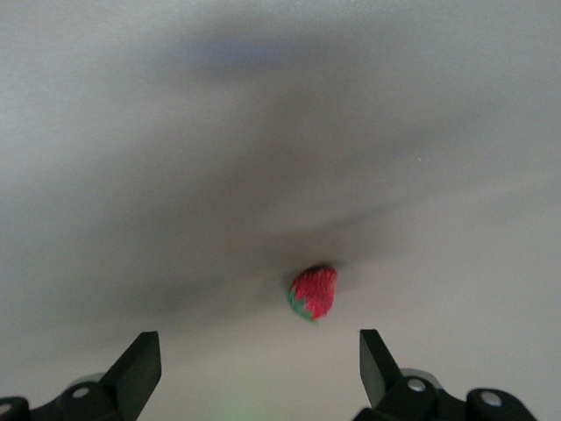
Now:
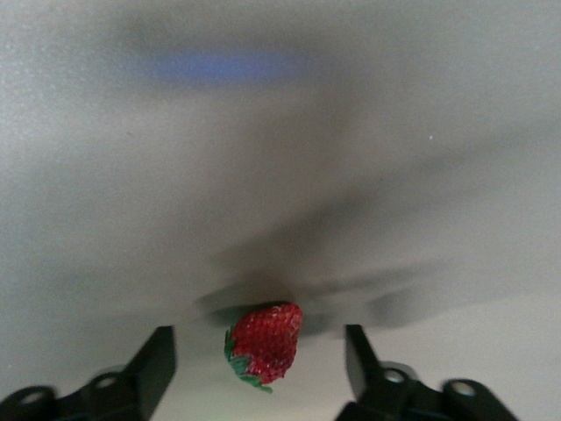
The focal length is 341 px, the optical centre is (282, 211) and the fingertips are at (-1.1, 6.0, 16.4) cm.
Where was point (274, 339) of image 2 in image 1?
[320, 290]
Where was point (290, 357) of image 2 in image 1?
[331, 301]
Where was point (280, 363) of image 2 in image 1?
[324, 305]
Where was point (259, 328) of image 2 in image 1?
[310, 283]
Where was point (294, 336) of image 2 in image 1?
[332, 287]
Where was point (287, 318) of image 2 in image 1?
[327, 276]
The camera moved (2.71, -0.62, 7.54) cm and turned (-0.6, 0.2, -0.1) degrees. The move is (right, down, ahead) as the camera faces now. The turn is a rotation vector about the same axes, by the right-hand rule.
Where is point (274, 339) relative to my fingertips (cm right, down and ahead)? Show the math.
Match in image 1: (320, 290)
Lens distortion: small
Corrected for the turn = (320, 290) rotated by (0.6, -0.2, 0.1) degrees = (319, 286)
Shift in y = 286 - 339 = -53 px
Pixels from centre = 286 - 211 = 75 px
Depth = (focal length · move down - pixels from centre · move ahead) / shift = (341 · (-0.62) - 75 · 7.54) / (-53) = (-211.42 - 565.5) / (-53) = -776.92 / (-53) = 14.7 cm
Right of the camera = (x - centre x) · depth / focal length = (274 - 282) · 14.7 / 341 = -0.3 cm
Down from the camera = (y - centre y) · depth / focal length = (339 - 211) · 14.7 / 341 = 5.5 cm
From the fingertips = (right, down, depth) - fingertips = (-0.3, 5.5, 14.7) - (-1.1, 6.0, 16.4) = (0.8, -0.5, -1.7) cm
Would closing now pinch that exact spot? yes
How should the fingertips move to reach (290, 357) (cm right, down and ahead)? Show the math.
Match in image 1: (331, 301)
Lens distortion: small
Corrected for the turn = (331, 301) rotated by (0.6, -0.2, 0.1) degrees = (330, 297)
Shift in y = 297 - 357 = -60 px
Pixels from centre = 297 - 211 = 86 px
Depth = (focal length · move down - pixels from centre · move ahead) / shift = (341 · (-0.62) - 86 · 7.54) / (-60) = (-211.42 - 648.44) / (-60) = -859.86 / (-60) = 14.3 cm
Right of the camera = (x - centre x) · depth / focal length = (290 - 282) · 14.3 / 341 = 0.3 cm
Down from the camera = (y - centre y) · depth / focal length = (357 - 211) · 14.3 / 341 = 6.1 cm
From the fingertips = (right, down, depth) - fingertips = (0.3, 6.1, 14.3) - (-1.1, 6.0, 16.4) = (1.4, 0.1, -2.1) cm
Would closing now pinch that exact spot? yes
